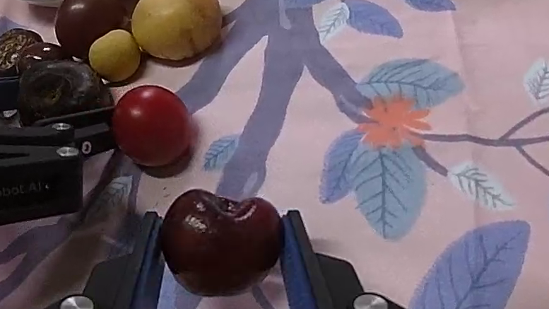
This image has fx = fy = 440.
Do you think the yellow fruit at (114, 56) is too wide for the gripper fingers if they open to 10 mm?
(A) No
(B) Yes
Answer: (B) Yes
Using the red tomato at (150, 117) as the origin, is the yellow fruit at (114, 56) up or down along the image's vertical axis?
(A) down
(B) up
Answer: (B) up
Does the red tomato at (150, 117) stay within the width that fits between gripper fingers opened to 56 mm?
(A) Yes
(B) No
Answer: (A) Yes
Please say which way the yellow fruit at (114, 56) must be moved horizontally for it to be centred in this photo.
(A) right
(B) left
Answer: (A) right
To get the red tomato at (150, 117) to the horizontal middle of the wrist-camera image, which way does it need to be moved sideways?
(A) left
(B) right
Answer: (B) right
